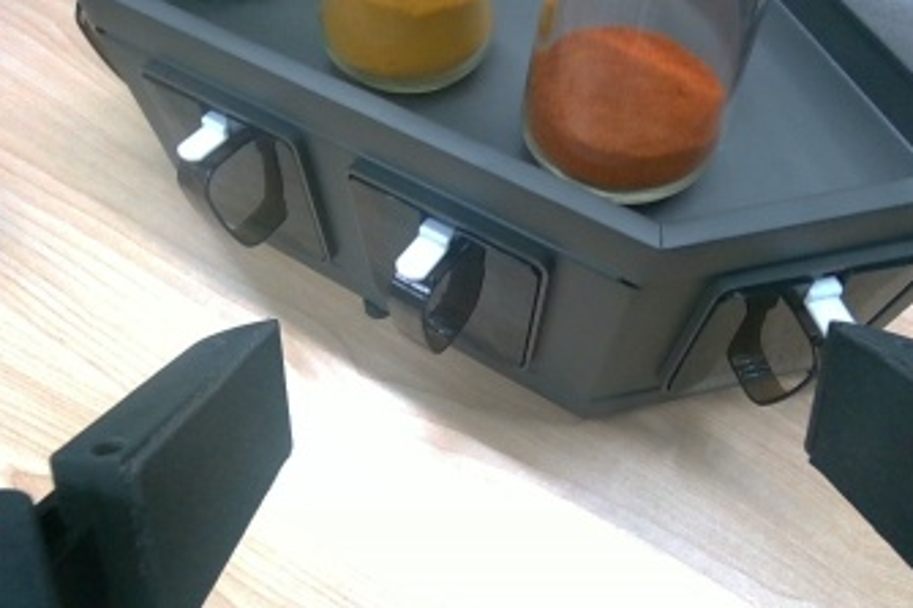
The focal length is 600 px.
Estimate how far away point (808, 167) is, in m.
0.203
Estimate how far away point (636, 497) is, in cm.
25.7
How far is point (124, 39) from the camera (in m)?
0.230
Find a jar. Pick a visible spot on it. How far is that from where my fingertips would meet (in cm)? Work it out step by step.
Where the fingertips would meet: pixel (542, 341), depth ≈ 11.2 cm
Jar: pixel (641, 39), depth ≈ 14.3 cm
Ahead = object depth - fingertip depth = 14.3 - 11.2 = 3.1 cm
Right of the fingertips ≈ 2.7 cm
Down from the fingertips ≈ -7.1 cm
Straight-line distance = sqrt(ahead^2 + right^2 + down^2) = sqrt(3.1^2 + 2.7^2 + (-7.1)^2) = 8.2 cm
